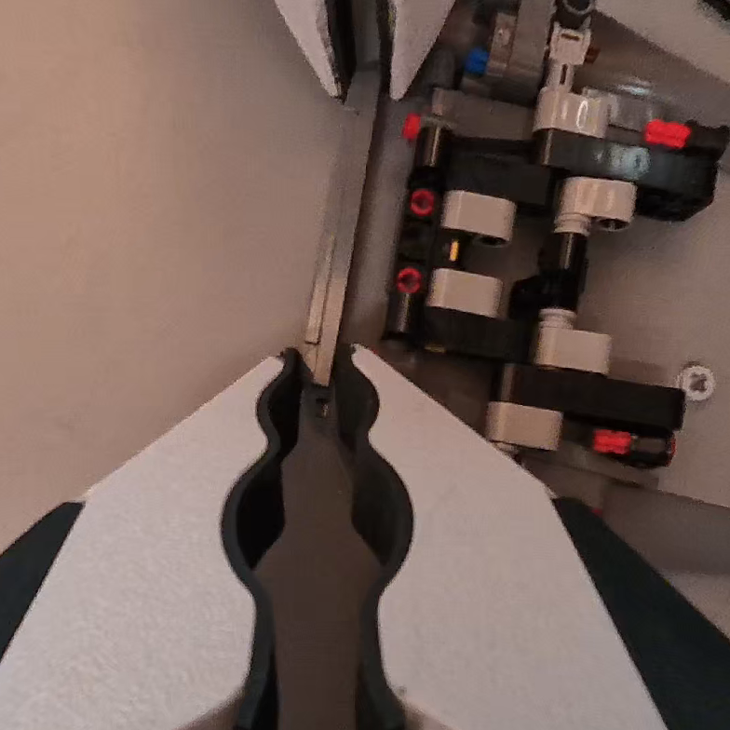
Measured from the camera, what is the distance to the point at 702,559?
169mm

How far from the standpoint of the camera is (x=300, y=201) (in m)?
0.167

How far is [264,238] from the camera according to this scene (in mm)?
165

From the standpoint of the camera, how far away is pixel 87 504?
0.299 feet

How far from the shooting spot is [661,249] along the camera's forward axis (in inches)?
7.00

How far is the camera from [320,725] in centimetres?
15.2
